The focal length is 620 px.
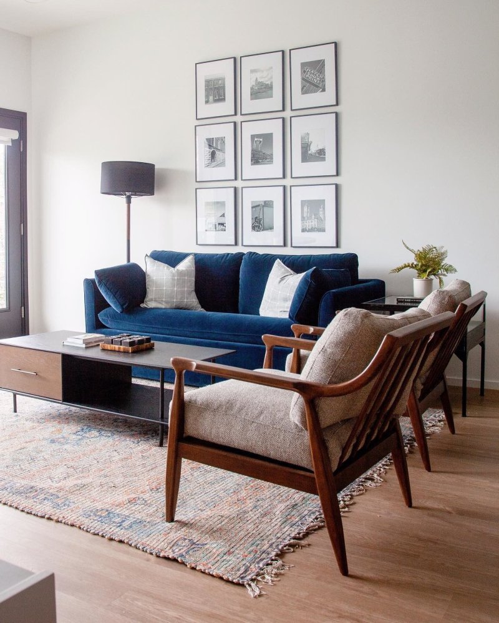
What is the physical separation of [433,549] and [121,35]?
17.2 feet

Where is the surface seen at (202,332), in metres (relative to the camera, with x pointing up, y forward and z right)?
(-0.15, 4.30, -0.33)

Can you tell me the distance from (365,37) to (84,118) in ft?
9.36

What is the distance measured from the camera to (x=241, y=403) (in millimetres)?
2109

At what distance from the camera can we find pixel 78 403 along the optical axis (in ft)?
10.8

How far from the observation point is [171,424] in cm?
221

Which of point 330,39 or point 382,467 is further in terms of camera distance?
point 330,39

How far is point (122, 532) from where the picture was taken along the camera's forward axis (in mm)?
2152

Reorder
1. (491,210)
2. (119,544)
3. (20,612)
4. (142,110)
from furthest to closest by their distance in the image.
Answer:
1. (142,110)
2. (491,210)
3. (119,544)
4. (20,612)

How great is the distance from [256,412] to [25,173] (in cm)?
514

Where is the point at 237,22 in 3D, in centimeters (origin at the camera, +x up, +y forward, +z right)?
(236, 505, -10)

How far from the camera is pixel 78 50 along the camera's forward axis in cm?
596

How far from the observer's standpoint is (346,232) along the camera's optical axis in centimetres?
473

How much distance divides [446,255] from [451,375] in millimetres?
858

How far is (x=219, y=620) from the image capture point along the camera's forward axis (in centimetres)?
167

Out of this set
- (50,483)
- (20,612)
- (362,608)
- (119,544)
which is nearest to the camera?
(20,612)

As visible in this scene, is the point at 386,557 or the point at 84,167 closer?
the point at 386,557

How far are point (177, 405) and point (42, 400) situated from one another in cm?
194

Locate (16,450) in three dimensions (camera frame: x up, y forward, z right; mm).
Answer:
(-672, 2992, -1125)

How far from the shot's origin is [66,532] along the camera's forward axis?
2.18 meters

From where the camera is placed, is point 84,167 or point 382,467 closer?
point 382,467

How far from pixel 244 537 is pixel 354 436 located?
21.3 inches

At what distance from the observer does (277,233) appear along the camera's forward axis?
5.02m
